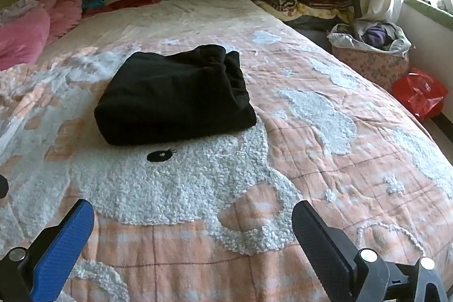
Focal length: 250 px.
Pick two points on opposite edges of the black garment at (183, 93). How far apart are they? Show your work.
Physical size ≈ 19.2 cm
Edges: (98, 103), (245, 86)
Size in the image = √((245 − 98)² + (103 − 86)²) = 148 px
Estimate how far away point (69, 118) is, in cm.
38.3
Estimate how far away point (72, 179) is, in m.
0.264
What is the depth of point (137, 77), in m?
0.330
